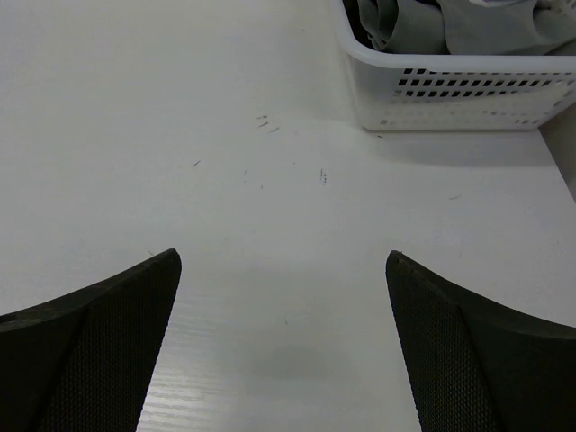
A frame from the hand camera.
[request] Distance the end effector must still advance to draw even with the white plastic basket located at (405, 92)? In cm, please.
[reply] 18.9
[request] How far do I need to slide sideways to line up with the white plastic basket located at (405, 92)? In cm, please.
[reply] right 9.7
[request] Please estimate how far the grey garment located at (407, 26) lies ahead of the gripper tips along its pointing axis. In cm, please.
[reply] 19.3
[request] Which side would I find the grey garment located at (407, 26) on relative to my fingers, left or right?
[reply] right
